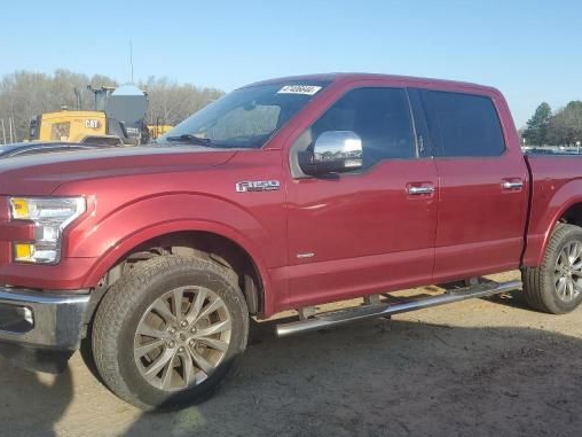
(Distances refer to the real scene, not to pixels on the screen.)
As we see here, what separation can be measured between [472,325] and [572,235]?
1317mm

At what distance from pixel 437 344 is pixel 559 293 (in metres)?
1.64

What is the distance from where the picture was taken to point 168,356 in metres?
3.25

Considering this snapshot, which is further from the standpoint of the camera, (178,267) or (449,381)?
(449,381)

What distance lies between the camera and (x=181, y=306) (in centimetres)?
330

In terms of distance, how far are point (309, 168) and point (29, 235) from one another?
1.64 metres

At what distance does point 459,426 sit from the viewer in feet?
10.5

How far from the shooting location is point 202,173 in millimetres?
3280

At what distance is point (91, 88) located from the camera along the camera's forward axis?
23461mm

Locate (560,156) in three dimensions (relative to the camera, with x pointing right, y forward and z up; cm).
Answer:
(247, 538, 57)

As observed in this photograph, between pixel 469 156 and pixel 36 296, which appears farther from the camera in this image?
pixel 469 156

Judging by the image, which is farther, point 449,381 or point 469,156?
point 469,156

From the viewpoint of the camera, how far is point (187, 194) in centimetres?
319

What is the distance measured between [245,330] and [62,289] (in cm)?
112

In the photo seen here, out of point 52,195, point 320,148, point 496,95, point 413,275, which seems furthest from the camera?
point 496,95

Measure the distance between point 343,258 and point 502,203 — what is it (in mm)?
1658

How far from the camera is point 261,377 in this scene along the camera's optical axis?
3.86 m

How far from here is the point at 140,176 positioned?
3.10m

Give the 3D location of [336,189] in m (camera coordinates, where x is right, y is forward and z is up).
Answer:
(0.29, 3.73, 0.18)

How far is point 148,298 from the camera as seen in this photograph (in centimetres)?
312

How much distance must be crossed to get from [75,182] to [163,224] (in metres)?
0.50

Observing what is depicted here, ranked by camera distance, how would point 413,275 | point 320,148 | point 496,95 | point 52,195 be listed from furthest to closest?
point 496,95
point 413,275
point 320,148
point 52,195

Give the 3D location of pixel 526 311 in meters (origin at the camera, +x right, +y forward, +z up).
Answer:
(2.27, 5.59, -0.90)
